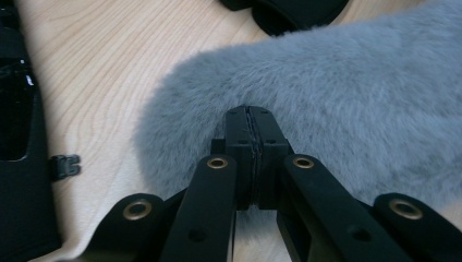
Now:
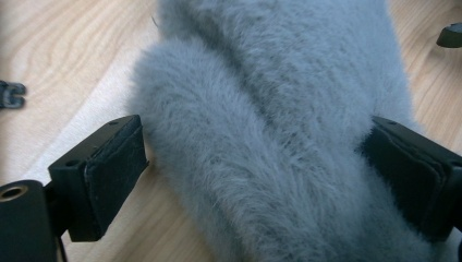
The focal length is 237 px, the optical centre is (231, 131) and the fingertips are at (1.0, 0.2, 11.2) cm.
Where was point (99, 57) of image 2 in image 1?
[128, 120]
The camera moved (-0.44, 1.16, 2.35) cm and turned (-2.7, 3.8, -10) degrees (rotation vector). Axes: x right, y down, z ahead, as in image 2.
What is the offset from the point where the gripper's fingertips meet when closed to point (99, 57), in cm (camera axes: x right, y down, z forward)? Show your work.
In image 1: (128, 120)
Lens distortion: small
Without the rotation = (128, 120) rotated by (2.7, -3.8, 10) degrees = (113, 88)
Shift in y = 88 − 57 = 31 px
Pixels from centre = 88 − 131 = -43 px
Depth = (focal length × move down − pixels from centre × move ahead) ÷ shift = (237 × 1.16 − (-43) × 2.35) ÷ 31 = (274.92 − (-101.05)) ÷ 31 = 375.97 ÷ 31 = 12.1 cm
Right of the camera = (x − centre x) × depth ÷ focal length = (99 − 231) × 12.1 ÷ 237 = -6.7 cm
Down from the camera = (y − centre y) × depth ÷ focal length = (57 − 131) × 12.1 ÷ 237 = -3.8 cm
Offset = (right, down, depth) − fingertips = (-6.7, -3.8, 12.1) − (1.0, 0.2, 11.2) = (-7.7, -4.0, 0.9) cm
Between the fingers? no
